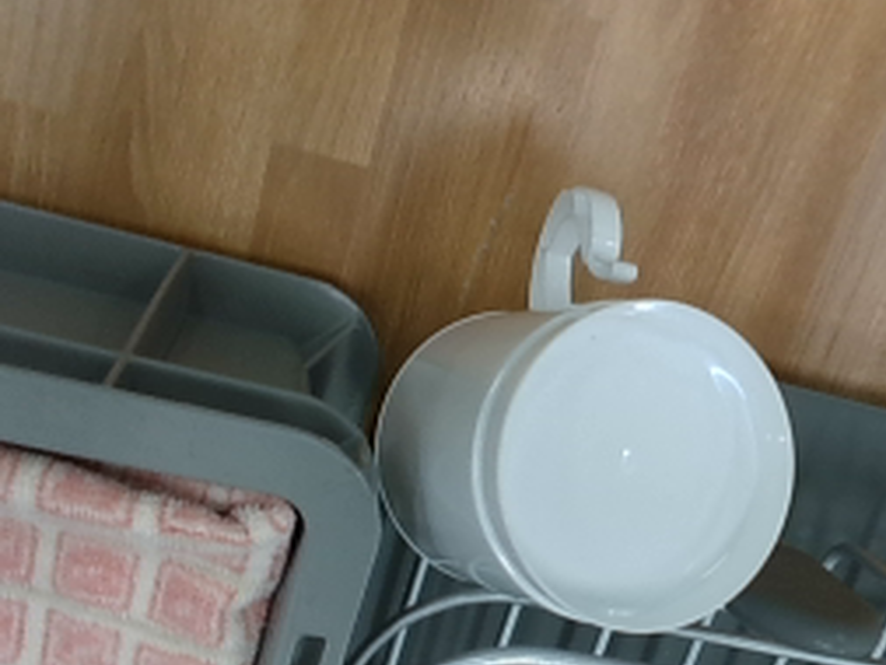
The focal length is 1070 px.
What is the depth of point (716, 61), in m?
0.320
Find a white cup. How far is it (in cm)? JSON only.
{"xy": [586, 460], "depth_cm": 21.0}
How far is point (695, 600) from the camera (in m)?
0.217
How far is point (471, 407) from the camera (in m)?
0.215
